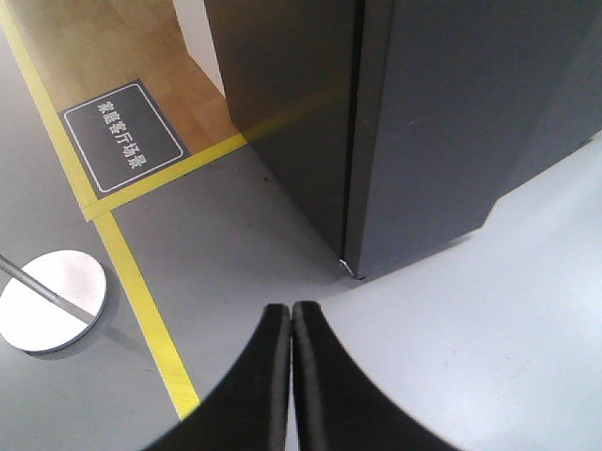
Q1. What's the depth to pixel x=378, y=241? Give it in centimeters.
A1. It's about 101.8 centimeters away.

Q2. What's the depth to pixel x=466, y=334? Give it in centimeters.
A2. It's about 109.0 centimeters away.

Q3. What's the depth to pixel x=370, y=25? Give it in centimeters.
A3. It's about 60.3 centimeters away.

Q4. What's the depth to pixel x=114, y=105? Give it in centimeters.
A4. It's about 160.6 centimeters away.

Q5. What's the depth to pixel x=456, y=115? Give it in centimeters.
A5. It's about 79.4 centimeters away.

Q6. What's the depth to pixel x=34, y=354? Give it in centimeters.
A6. It's about 115.3 centimeters away.

